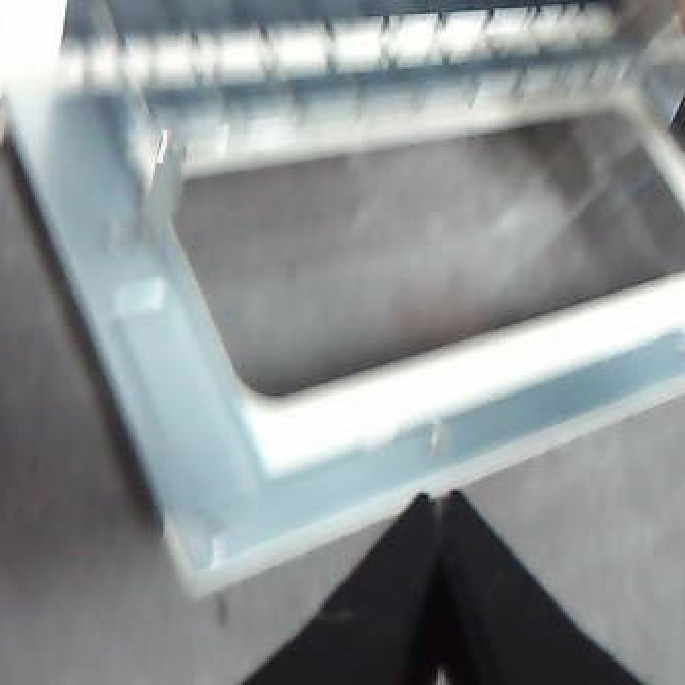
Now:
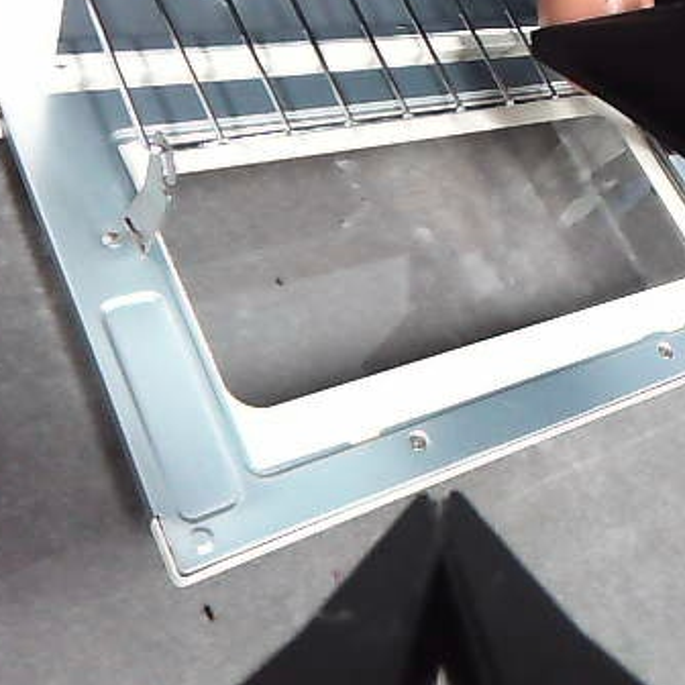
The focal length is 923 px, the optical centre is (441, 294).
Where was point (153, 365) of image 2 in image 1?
[164, 362]
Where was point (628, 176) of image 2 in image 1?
[645, 168]
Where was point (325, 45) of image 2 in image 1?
[339, 28]
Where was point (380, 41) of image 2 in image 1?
[395, 25]
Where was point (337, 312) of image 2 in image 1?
[349, 306]
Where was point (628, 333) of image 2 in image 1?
[646, 329]
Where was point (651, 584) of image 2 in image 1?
[670, 580]
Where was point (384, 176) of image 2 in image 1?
[396, 167]
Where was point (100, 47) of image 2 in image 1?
[108, 31]
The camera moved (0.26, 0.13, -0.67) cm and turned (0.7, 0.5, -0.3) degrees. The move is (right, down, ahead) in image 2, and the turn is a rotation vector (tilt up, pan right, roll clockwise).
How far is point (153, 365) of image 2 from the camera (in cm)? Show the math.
In image 1: (164, 362)
Lens distortion: small
Without the rotation = (164, 362) rotated by (-0.7, -0.5, 0.3) degrees = (155, 372)
Parallax in y = 372 - 365 = 7 px, too small to triangulate
Depth ~ 27.3 cm
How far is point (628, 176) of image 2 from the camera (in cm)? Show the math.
In image 1: (645, 168)
Lens distortion: small
Without the rotation = (645, 168) rotated by (-0.7, -0.5, 0.3) degrees = (637, 181)
Parallax in x = 637 - 628 = 9 px, too small to triangulate
Depth ~ 47.7 cm
